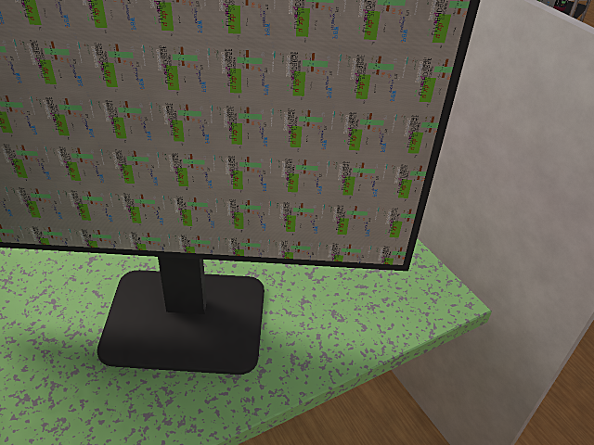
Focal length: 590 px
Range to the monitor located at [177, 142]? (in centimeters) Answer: The monitor located at [177, 142] sits about 63 centimetres away.
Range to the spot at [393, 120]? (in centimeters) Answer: The spot at [393, 120] sits about 60 centimetres away.
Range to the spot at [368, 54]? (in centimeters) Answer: The spot at [368, 54] sits about 55 centimetres away.
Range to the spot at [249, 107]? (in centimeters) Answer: The spot at [249, 107] sits about 59 centimetres away.
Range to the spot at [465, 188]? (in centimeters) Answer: The spot at [465, 188] sits about 131 centimetres away.
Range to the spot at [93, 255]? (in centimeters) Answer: The spot at [93, 255] sits about 93 centimetres away.
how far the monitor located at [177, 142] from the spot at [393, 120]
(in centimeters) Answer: Looks like 23 centimetres.
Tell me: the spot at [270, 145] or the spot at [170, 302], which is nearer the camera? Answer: the spot at [270, 145]
